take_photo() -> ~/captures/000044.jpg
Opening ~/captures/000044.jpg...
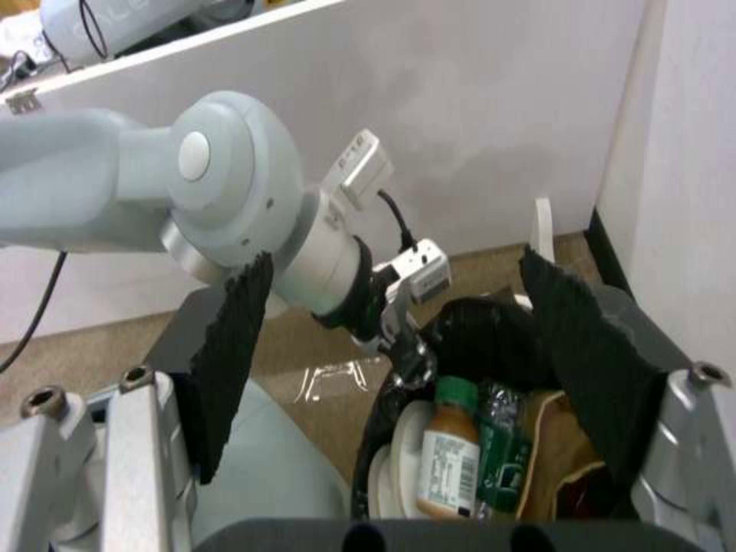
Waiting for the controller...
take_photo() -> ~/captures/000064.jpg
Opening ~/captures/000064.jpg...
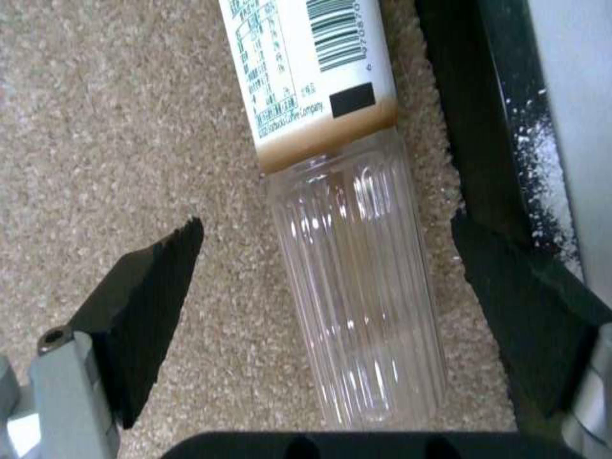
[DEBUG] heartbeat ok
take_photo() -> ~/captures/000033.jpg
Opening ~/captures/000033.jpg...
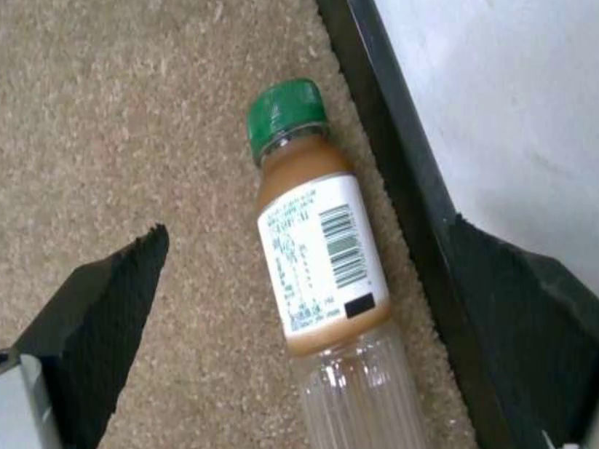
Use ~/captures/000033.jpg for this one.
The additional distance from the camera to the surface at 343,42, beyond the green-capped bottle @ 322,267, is 4.2 cm.
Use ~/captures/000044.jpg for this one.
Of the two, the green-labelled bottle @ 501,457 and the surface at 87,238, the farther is the green-labelled bottle @ 501,457.
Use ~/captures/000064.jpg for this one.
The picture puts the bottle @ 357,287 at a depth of 11.1 cm.
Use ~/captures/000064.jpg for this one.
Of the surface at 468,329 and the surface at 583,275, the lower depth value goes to the surface at 583,275.
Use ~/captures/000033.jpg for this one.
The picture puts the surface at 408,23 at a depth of 15.6 cm.
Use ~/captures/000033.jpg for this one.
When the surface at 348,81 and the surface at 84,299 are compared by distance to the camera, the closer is the surface at 84,299.
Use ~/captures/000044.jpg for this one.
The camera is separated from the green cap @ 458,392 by 40.2 cm.
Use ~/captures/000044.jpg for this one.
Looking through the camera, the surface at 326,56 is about 51.7 cm away.
